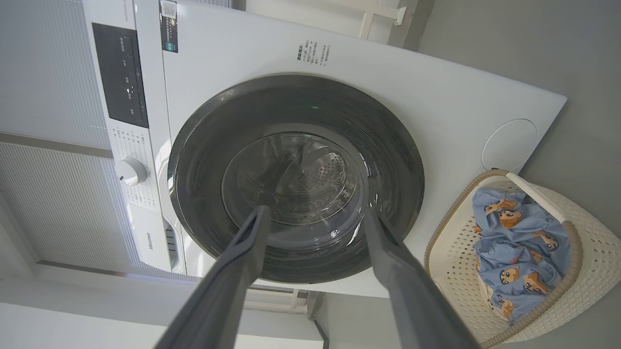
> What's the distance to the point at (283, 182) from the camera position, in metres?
0.503 metres
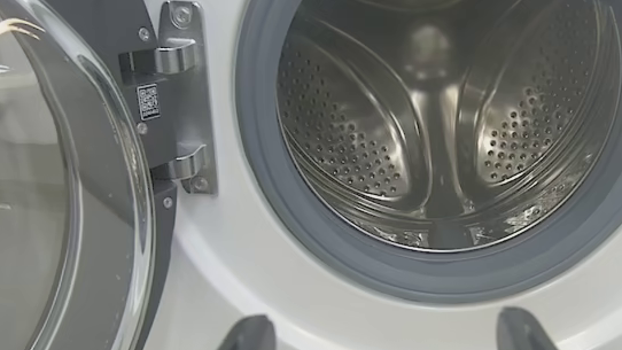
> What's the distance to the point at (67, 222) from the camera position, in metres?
0.325 metres
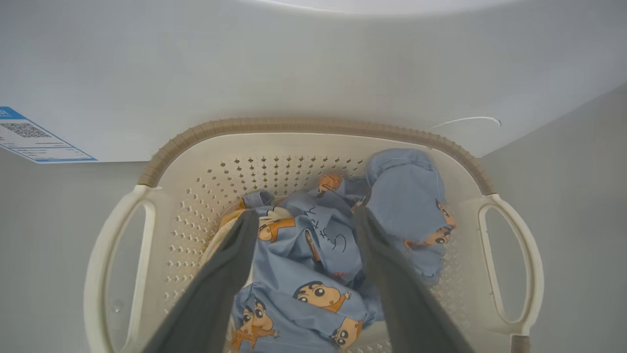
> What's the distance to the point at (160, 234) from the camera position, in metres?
0.176 metres
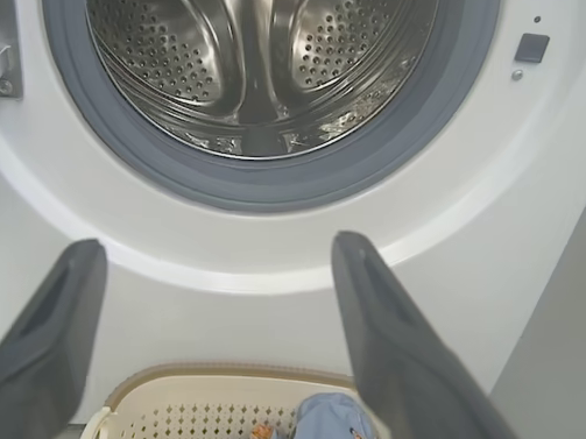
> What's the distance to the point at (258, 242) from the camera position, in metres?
0.521 metres
